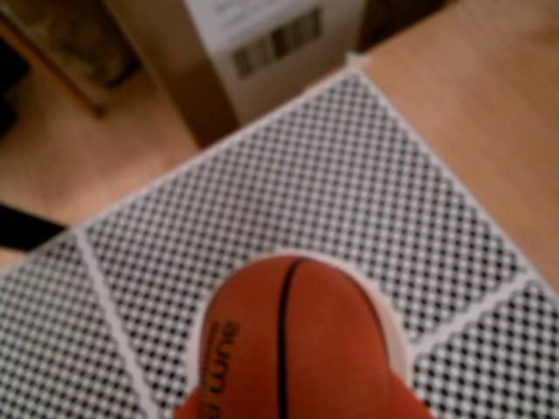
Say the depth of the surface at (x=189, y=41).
312 mm

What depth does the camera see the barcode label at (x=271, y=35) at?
353 mm

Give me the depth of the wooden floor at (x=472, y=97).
252 mm

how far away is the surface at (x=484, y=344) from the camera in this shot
194 mm

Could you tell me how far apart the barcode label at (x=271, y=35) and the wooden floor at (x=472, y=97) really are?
225 mm

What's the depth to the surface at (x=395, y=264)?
215 mm

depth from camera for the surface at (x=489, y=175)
233 mm

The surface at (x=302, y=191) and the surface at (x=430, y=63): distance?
161 mm

